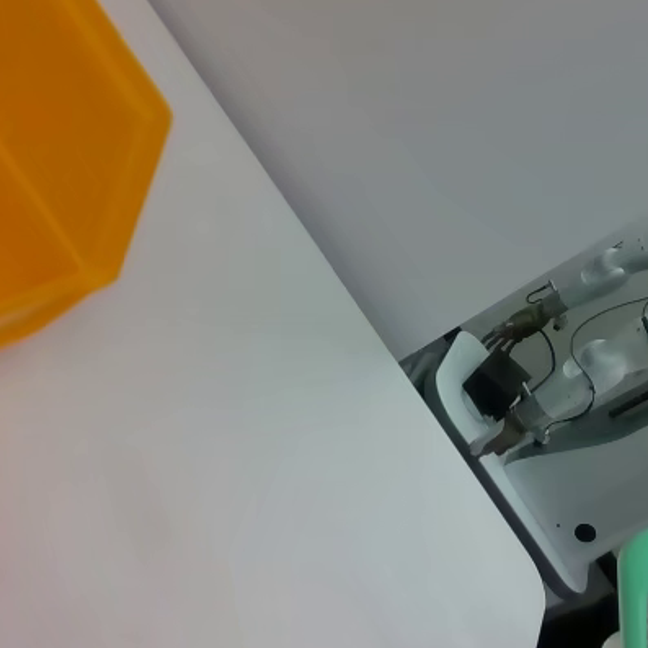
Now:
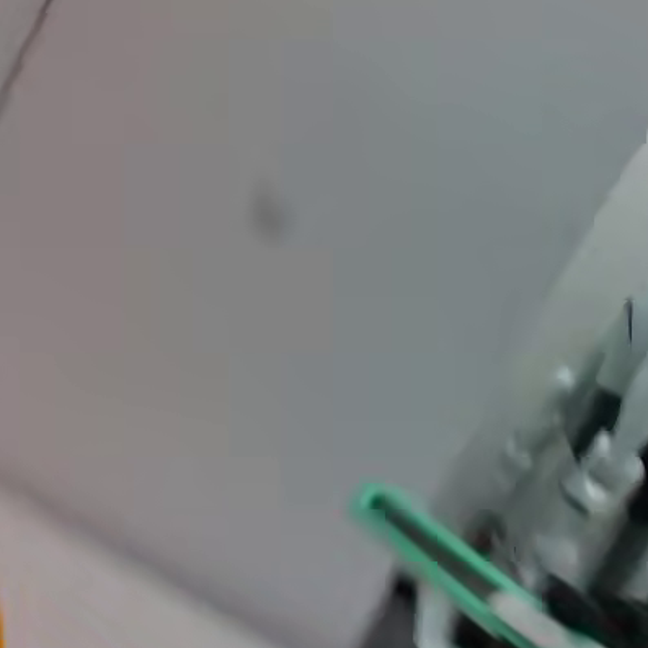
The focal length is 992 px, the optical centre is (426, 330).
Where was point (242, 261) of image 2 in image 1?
[434, 23]
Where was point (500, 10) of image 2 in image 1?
out of view
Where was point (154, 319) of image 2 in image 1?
[325, 55]
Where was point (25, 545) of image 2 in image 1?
[148, 236]
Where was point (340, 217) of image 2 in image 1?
[552, 7]
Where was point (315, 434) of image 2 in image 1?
[448, 229]
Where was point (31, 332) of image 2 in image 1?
[201, 28]
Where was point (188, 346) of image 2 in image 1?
[351, 96]
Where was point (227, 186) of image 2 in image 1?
out of view
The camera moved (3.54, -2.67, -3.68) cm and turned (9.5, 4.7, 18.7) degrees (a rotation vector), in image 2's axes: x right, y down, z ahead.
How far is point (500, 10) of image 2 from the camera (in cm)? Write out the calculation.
Match in image 1: out of view, so can't triangulate
Depth by eye ≈ 67.3 cm
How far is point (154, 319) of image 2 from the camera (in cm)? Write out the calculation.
Match in image 1: (325, 55)
Lens distortion: small
With the camera's turn undone = (325, 55) rotated by (-9.5, -4.7, -18.7) degrees = (191, 279)
Disparity in y = 279 − 319 = -40 px
Pixels from centre = 279 − 330 = -51 px
Depth = (focal length × move down − pixels from centre × move ahead) ÷ disparity = (992 × (-2.67) − (-51) × (-3.68)) ÷ (-40) = (-2648.64 − 187.68) ÷ (-40) = -2836.32 ÷ (-40) = 70.9 cm
